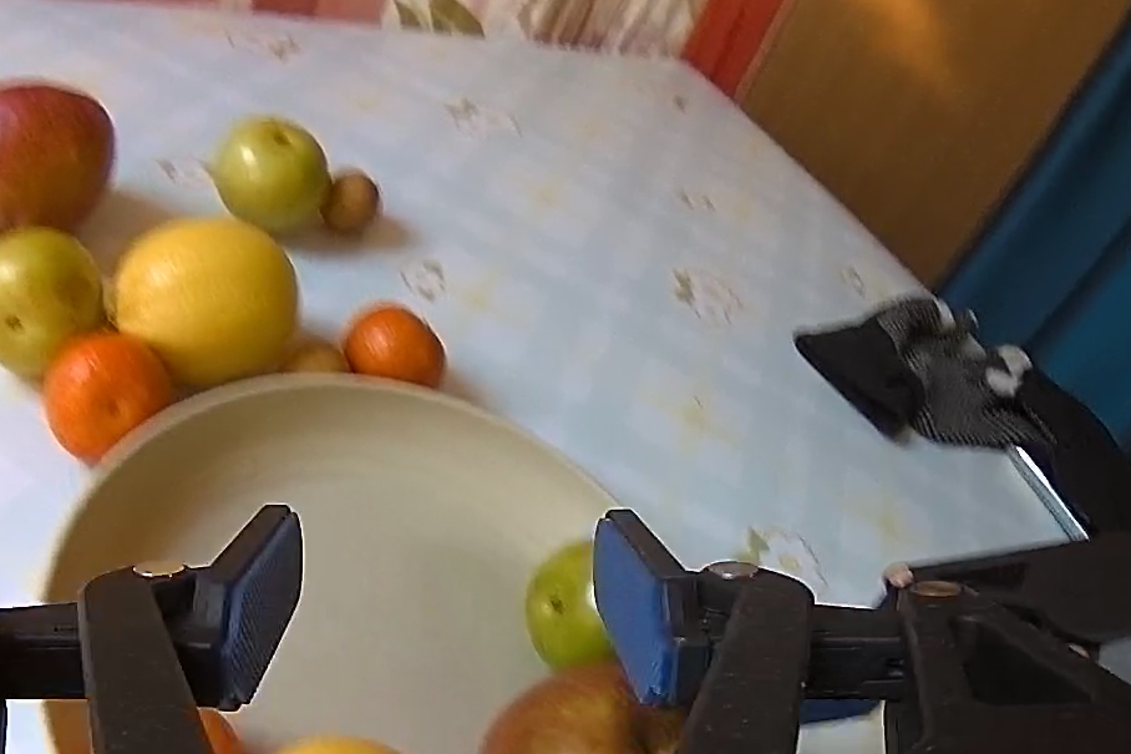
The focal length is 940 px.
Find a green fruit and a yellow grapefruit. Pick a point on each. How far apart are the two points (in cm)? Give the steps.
Green fruit: at (35, 282), depth ≈ 26.7 cm
Yellow grapefruit: at (208, 288), depth ≈ 28.6 cm
Difference in the image plane ≈ 5.2 cm
Depth difference = 28.6 − 26.7 = 1.9 cm
Total distance = √(difference in the image plane² + depth difference²) = √(5.2² + 1.9²) = 5.5 cm
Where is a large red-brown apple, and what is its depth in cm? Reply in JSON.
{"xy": [28, 152], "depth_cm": 29.8}
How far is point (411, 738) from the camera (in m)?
0.242
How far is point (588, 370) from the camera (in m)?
0.397
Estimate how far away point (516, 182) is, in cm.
49.3
